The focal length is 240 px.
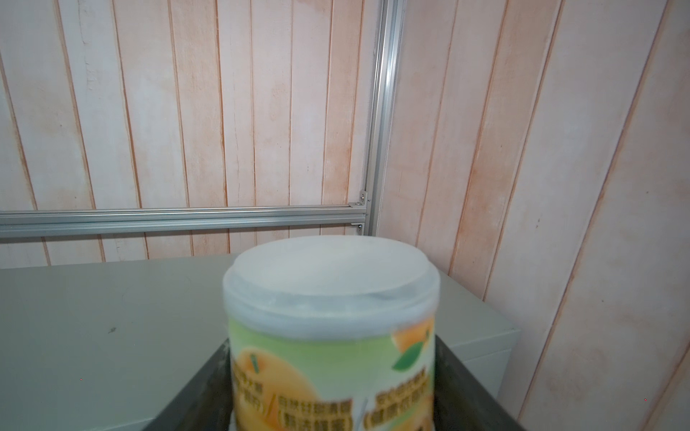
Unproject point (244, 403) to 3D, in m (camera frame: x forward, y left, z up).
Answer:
(0.066, 0.023, -0.049)

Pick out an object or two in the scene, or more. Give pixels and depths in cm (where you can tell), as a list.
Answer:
- can [332,317]
- counter [93,336]: 19.6 cm

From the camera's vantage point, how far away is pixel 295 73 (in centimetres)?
42.9

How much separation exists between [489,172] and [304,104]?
32.0 centimetres

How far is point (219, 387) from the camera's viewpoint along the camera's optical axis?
74 mm

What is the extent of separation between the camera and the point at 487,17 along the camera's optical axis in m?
0.278

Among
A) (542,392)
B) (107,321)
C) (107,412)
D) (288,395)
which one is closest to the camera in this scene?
(288,395)

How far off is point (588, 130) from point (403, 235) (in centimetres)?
27.1

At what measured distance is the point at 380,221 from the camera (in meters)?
0.506

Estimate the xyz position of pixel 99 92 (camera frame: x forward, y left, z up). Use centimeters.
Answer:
(36.9, 35.1, 17.1)

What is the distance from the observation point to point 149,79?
14.99 inches

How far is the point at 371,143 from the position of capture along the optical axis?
1.529 ft

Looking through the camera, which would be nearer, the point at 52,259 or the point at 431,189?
the point at 431,189

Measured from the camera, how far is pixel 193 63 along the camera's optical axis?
15.35 inches

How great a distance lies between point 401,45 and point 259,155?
0.316m

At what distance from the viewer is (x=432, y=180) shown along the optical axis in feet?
1.204

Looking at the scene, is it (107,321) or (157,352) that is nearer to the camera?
(157,352)

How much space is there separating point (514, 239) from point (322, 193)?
1.078 feet
